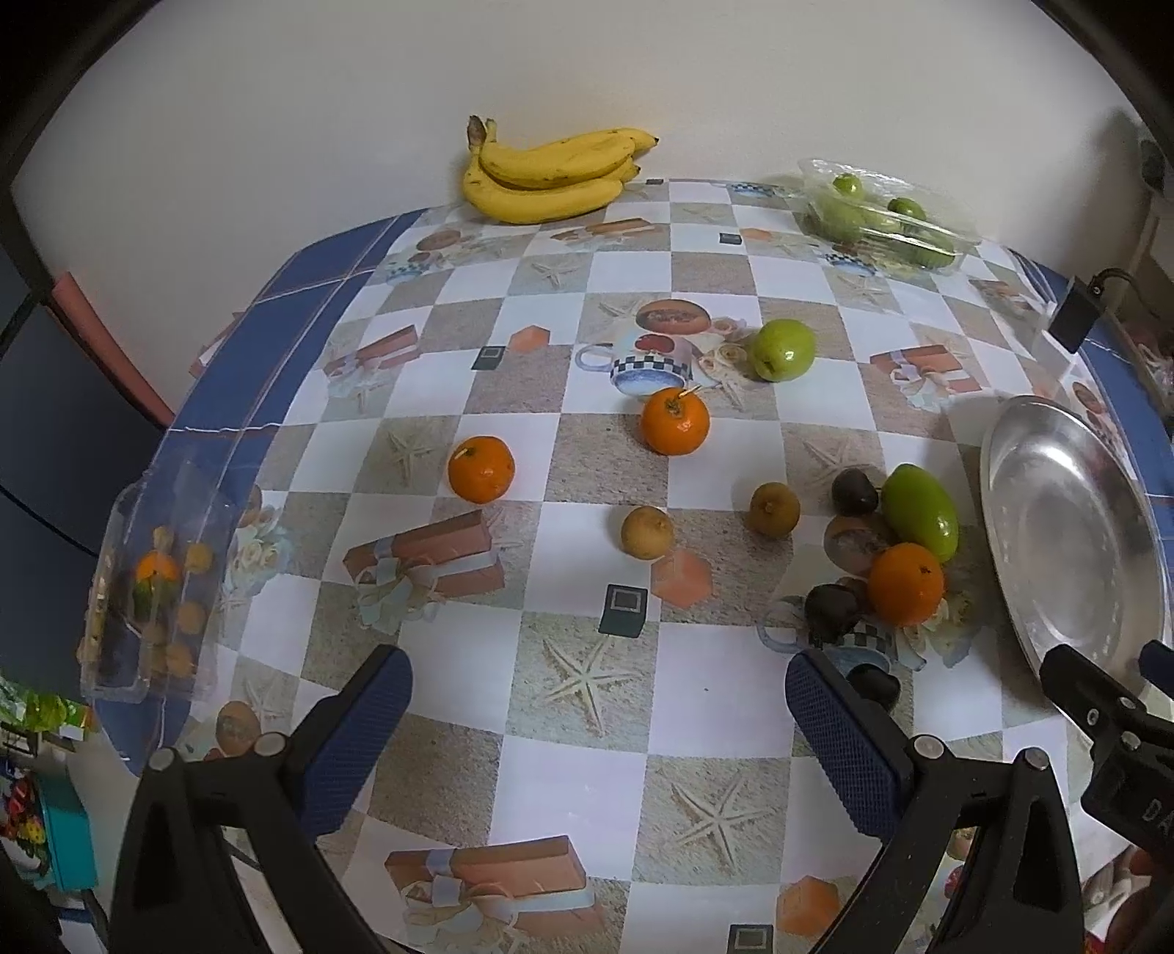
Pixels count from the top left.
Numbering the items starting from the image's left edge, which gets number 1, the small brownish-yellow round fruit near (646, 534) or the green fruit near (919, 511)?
the small brownish-yellow round fruit
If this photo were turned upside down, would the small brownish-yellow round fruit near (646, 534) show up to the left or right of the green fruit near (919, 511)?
right
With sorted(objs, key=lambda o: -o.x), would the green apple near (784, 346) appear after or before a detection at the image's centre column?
before
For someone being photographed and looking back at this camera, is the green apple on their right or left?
left
